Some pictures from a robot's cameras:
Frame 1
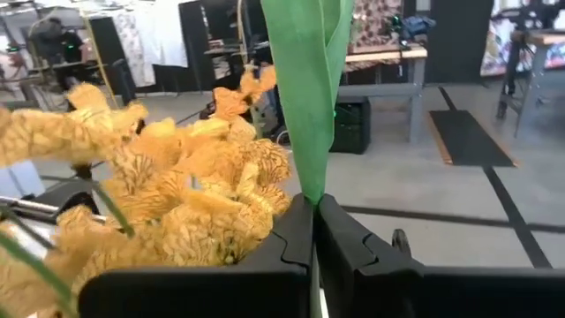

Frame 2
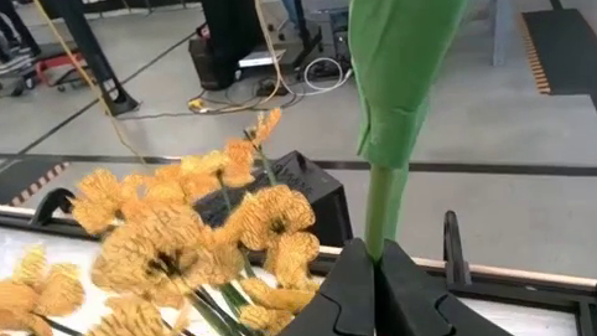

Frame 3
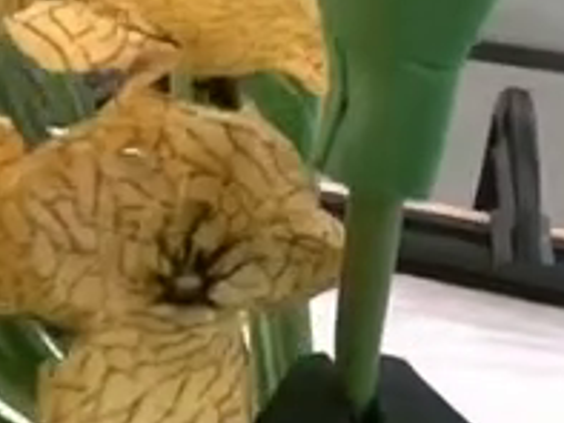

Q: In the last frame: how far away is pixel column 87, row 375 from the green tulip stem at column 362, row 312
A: Best guess: 3 cm.
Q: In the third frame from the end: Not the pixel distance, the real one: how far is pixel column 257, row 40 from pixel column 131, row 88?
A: Just about 130 cm.
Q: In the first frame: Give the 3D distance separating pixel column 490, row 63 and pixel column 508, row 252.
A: Straight line: 317 cm.
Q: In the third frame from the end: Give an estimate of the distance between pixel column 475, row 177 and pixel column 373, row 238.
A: 237 cm or so.
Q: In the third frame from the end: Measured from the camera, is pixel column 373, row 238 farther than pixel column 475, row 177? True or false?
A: false
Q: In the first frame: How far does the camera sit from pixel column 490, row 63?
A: Its depth is about 359 cm.
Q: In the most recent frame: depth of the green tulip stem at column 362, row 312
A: Close to 9 cm.
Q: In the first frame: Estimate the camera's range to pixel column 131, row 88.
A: I'd say 272 cm.
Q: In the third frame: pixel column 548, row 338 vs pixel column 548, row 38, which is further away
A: Pixel column 548, row 38 is further away.
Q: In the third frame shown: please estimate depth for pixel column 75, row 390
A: It's about 9 cm away.
